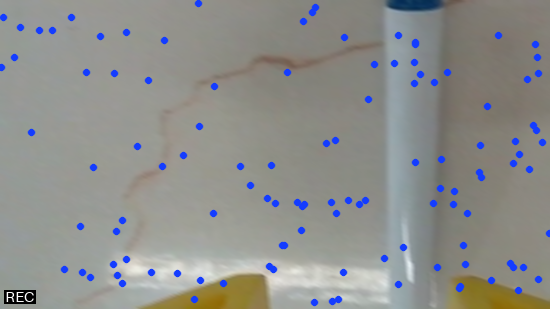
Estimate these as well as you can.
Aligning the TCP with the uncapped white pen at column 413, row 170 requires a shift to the right.
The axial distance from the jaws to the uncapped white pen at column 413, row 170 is 2.5cm.
